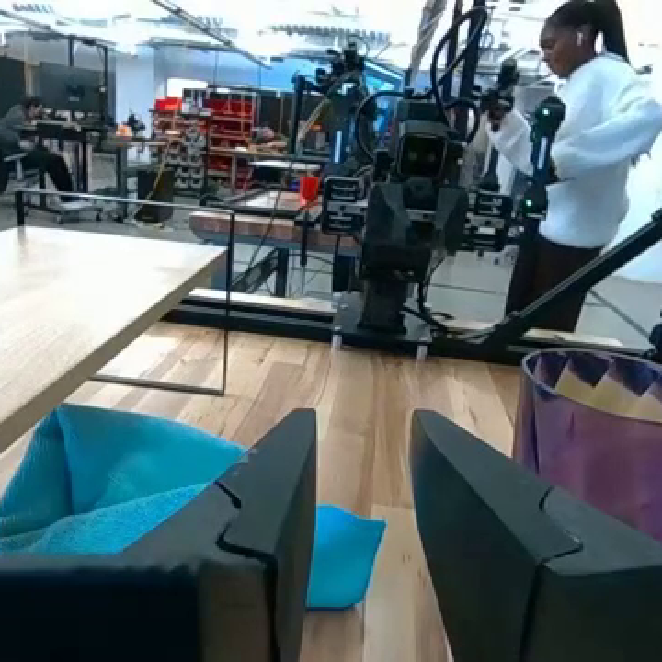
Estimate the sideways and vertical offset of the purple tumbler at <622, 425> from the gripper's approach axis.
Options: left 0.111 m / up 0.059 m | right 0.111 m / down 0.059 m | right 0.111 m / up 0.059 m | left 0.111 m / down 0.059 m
right 0.111 m / down 0.059 m
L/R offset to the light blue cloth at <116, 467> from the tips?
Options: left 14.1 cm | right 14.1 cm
left 14.1 cm
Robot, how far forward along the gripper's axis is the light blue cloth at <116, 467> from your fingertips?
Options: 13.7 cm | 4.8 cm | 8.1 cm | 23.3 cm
23.3 cm
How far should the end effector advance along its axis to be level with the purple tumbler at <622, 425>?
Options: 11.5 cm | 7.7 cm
11.5 cm
